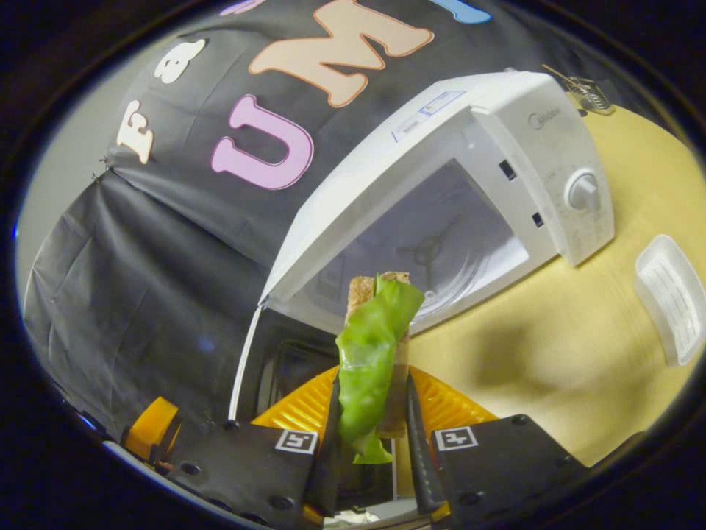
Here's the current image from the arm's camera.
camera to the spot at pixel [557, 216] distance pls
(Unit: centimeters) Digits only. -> 15.4
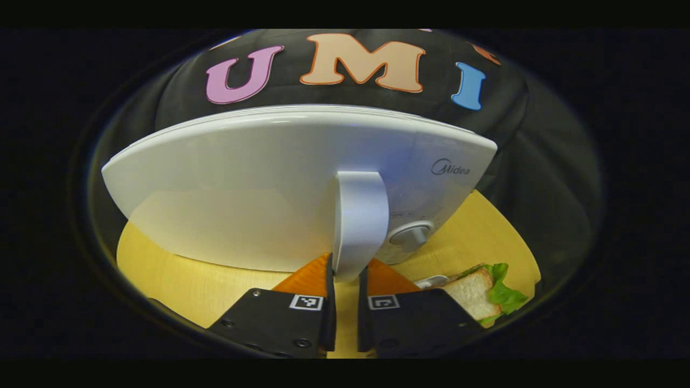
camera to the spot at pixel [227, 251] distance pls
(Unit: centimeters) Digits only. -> 15.8
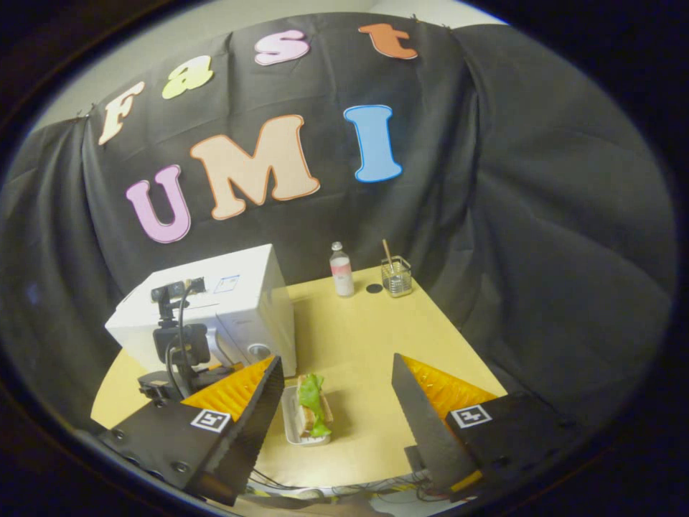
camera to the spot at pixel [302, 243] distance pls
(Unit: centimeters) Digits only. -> 76.7
